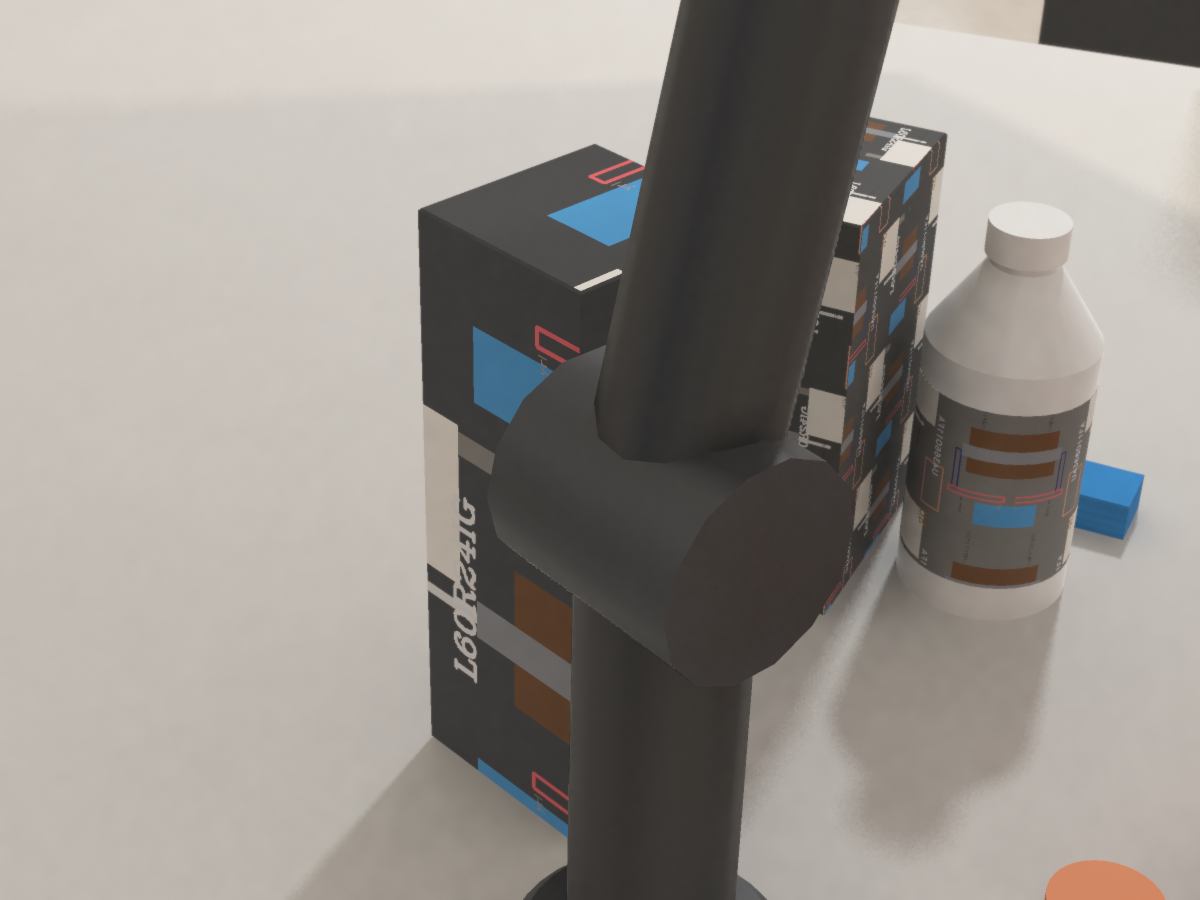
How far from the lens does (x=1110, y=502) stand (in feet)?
2.796

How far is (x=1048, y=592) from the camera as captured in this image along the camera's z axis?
2.669ft

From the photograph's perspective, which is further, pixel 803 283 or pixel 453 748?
pixel 453 748

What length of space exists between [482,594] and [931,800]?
0.565 feet

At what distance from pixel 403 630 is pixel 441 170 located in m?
0.409

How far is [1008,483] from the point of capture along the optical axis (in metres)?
0.777

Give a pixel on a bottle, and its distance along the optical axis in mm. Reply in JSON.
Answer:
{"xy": [1001, 426], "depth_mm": 764}

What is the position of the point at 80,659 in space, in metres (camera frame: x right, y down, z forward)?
(-0.191, 0.077, 0.778)

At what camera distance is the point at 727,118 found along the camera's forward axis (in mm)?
474

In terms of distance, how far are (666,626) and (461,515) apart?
190mm

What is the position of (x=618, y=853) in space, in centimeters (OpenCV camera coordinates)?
(0.5, 10.9, 57.1)

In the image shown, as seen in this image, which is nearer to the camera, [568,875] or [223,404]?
[568,875]

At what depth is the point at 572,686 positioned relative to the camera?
56.0 cm

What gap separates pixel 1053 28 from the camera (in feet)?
7.911

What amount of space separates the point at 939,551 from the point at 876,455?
45mm

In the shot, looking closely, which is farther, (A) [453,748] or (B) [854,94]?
(A) [453,748]

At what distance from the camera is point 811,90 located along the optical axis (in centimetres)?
47.0

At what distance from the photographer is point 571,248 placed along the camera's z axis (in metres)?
0.614
